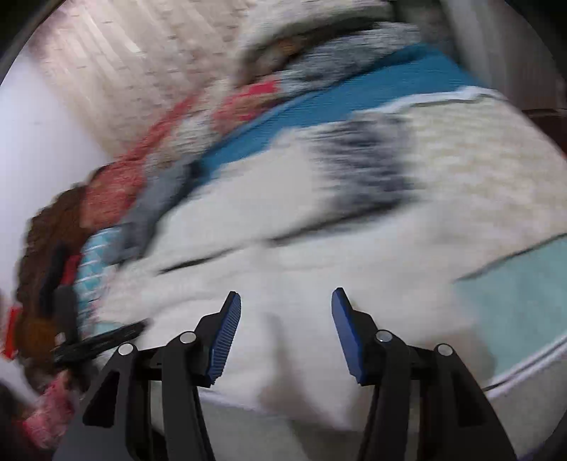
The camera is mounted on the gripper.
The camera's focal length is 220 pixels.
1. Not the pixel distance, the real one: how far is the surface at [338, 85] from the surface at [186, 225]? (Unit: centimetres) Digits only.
53.6
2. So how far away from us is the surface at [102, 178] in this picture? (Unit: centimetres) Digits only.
102.0
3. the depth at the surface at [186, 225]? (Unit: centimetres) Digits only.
35.0
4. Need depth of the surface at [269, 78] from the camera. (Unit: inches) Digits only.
22.4
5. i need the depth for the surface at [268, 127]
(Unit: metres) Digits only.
0.541
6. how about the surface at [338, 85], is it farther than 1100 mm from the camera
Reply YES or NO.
NO.
